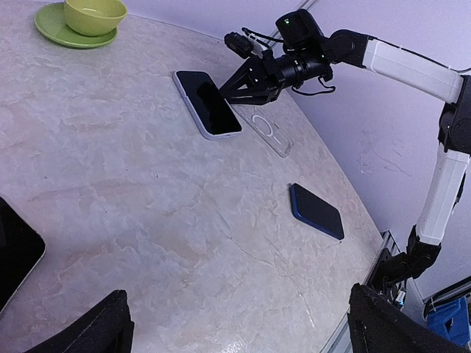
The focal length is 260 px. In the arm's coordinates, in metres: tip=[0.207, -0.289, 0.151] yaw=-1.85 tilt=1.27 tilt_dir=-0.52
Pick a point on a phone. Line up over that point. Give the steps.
Phone: at (215, 118)
Spot straight below the gripper: (134, 331)
Offset right in the picture ≈ 0.056 m
Offset up in the picture ≈ 0.316 m
Picture right, in the arm's axes = (cos(yaw), sin(yaw)) = (cos(-1.85), sin(-1.85)) = (-0.276, -0.961)
Picture up, in the arm's axes = (-sin(yaw), cos(yaw)) = (0.961, -0.276)
Move = offset right × picture right + offset up × picture up = 0.056 × (-0.276, -0.961) + 0.316 × (0.961, -0.276) = (0.288, -0.141) m
Target = tip + move = (0.207, -0.289) + (0.288, -0.141) = (0.495, -0.430) m
Distance to move = √(0.288² + (-0.141)²) = 0.321 m
Lined up before moving (within 0.02 m)? 0.321 ≥ 0.02, so no
